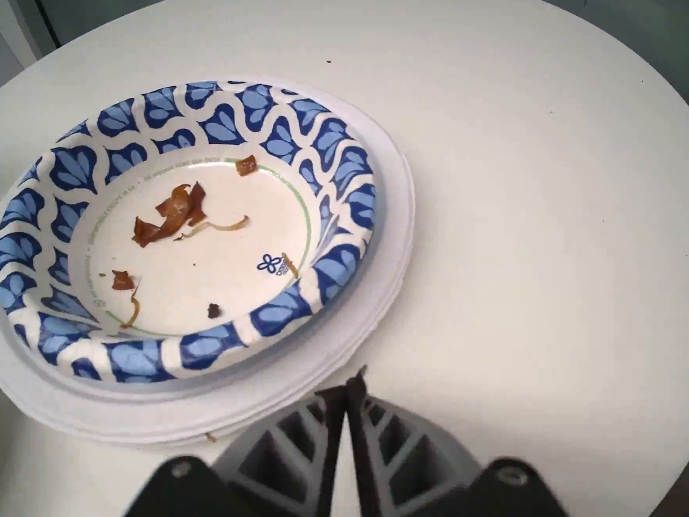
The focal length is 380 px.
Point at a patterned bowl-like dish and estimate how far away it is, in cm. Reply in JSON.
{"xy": [219, 294], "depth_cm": 19.3}
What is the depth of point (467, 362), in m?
0.179
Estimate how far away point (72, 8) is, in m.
0.856
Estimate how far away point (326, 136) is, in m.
0.201
